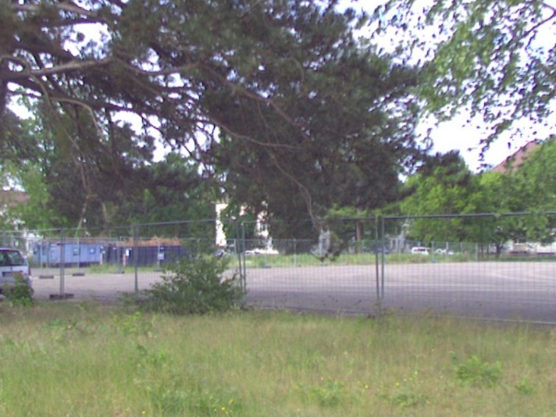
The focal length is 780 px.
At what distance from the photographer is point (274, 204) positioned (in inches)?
535

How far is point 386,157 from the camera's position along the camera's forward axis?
39.6ft

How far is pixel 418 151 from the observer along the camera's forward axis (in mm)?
11581

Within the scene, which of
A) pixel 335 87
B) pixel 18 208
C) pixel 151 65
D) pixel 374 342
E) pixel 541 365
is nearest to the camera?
pixel 541 365

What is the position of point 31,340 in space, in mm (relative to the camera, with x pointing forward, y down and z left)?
(8882, 1504, 2885)

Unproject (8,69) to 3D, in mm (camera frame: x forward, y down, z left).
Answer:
(14365, -2541, 5072)

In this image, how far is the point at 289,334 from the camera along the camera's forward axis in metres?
9.42

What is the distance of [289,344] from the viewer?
785 cm

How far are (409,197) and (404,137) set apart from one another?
189cm

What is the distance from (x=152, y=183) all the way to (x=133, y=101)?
3130 mm

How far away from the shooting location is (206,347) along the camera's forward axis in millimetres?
8488

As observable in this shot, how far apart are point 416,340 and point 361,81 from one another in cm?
353

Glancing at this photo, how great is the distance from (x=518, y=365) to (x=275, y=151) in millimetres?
6042

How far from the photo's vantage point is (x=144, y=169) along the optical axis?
65.0ft

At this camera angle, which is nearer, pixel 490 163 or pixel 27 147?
pixel 490 163

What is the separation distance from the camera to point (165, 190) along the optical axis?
69.3 ft

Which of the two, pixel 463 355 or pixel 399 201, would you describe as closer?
pixel 463 355

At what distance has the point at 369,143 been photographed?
11.7 m

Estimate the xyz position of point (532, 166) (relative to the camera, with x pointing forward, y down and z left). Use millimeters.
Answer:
(8727, -433, -2737)

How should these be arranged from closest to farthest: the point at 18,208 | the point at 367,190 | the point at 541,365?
the point at 541,365 < the point at 367,190 < the point at 18,208

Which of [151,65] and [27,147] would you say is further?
[27,147]

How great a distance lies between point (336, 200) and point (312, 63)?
248 cm

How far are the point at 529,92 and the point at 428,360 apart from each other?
3.14 metres
